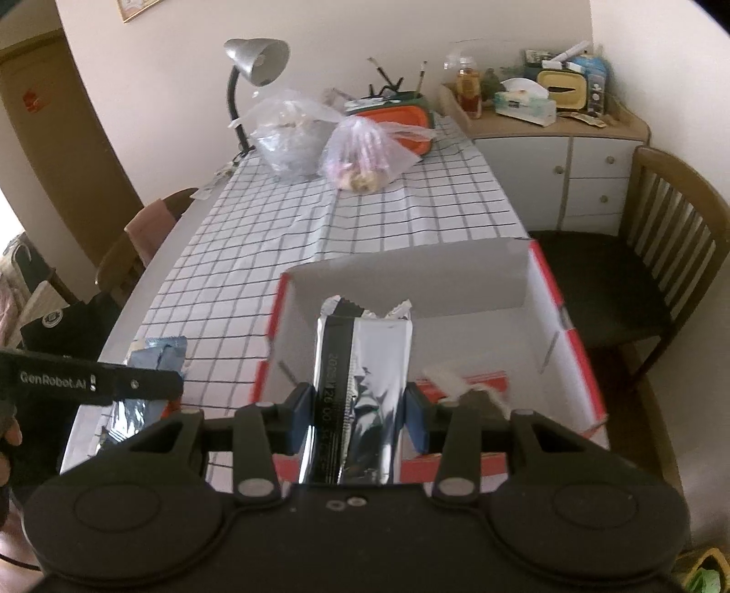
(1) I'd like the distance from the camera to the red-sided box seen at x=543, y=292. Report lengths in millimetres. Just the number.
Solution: 296
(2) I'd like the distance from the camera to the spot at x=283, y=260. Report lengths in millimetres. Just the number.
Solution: 566
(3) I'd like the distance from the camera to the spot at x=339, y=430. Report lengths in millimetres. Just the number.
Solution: 116
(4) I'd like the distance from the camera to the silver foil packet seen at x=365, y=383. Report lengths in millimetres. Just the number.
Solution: 120
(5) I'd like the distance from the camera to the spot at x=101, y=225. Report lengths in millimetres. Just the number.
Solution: 1919
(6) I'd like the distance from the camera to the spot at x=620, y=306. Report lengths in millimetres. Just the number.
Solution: 700
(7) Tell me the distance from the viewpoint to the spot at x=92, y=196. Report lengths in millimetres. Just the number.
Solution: 1808
